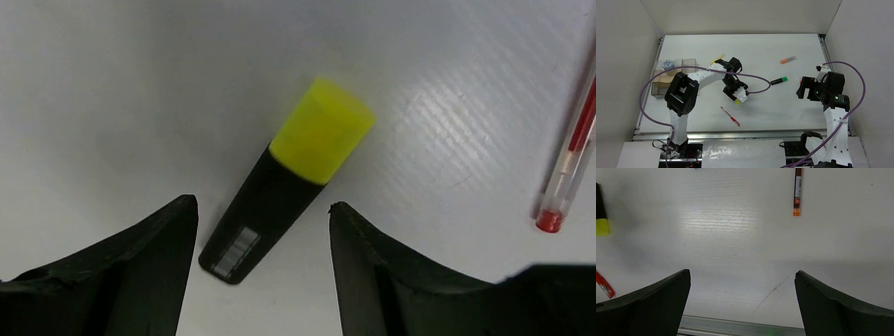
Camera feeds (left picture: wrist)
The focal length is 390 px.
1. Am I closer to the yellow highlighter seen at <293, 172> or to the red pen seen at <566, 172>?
The yellow highlighter.
